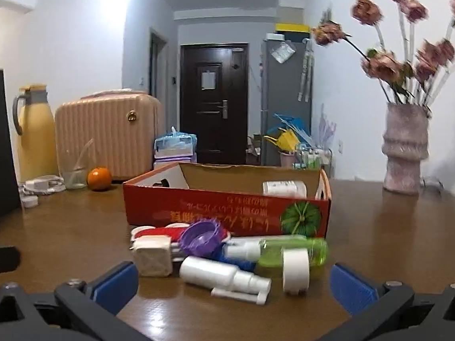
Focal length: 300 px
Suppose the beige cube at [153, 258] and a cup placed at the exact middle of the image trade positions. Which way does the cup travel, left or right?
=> left
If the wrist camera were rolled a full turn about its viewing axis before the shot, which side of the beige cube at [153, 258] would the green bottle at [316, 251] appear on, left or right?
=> right
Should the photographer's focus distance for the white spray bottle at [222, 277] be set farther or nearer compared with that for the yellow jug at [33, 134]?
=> nearer
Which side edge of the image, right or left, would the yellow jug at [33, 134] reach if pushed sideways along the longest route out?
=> right
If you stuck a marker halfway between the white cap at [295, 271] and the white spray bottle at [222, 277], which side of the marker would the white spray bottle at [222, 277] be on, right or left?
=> left
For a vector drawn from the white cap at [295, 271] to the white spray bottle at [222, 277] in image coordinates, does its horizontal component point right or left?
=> left
